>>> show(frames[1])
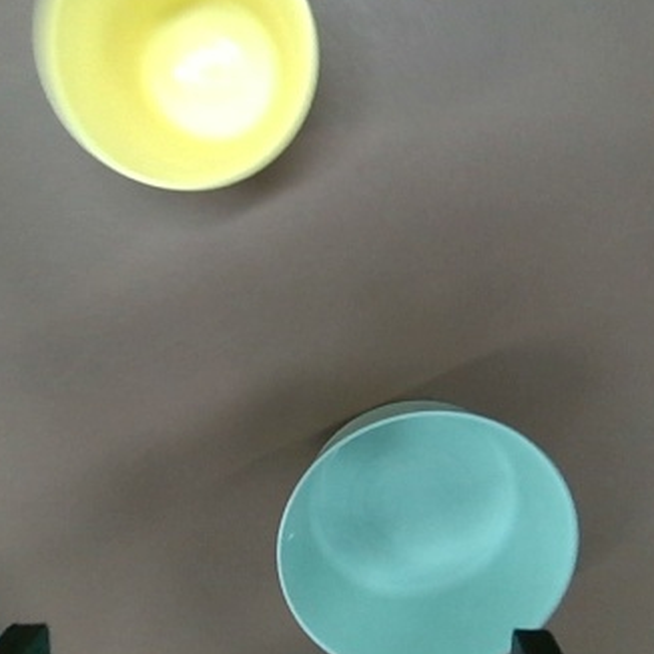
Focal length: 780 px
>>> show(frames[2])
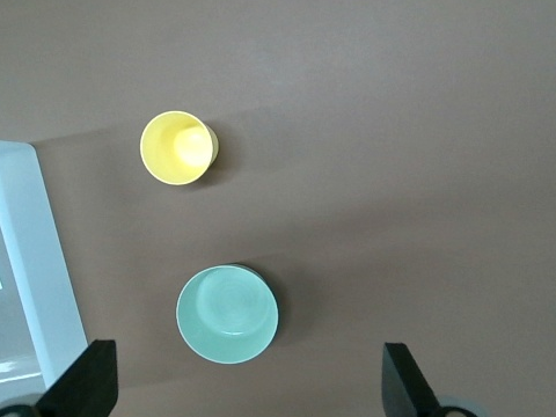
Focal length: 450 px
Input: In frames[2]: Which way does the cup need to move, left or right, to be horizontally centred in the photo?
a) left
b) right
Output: b)
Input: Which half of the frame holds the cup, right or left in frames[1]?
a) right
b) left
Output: a)
